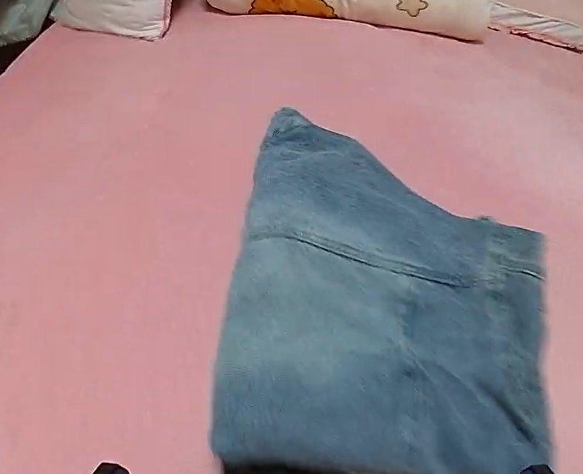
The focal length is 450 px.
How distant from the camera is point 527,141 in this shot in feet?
2.24

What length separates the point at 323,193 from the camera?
395mm

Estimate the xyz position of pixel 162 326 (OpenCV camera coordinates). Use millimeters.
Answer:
(-128, 85, 432)

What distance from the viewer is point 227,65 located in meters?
0.78

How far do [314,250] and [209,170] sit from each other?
274 mm

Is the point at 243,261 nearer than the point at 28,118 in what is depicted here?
Yes

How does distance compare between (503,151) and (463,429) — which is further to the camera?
(503,151)

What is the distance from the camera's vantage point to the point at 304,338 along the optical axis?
12.61 inches

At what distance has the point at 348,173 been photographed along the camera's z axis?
41.0 centimetres

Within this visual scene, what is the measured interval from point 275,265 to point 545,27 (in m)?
1.14

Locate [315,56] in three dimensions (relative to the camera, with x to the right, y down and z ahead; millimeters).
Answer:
(40, -345, 808)

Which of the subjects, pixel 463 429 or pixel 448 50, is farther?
pixel 448 50

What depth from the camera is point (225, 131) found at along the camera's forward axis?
25.29 inches

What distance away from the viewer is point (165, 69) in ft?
2.55

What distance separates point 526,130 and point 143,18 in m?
0.79

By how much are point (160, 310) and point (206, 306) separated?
0.155 feet

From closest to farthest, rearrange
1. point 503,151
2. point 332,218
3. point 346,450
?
point 346,450
point 332,218
point 503,151

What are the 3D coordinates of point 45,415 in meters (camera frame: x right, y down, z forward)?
(-0.241, 0.157, 0.365)

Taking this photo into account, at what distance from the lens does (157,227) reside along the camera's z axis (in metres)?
0.52

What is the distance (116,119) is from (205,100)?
14.4 cm

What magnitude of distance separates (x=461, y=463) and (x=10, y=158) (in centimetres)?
73.1

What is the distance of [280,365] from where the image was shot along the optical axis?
0.30 metres

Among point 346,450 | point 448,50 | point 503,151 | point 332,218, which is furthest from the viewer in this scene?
point 448,50
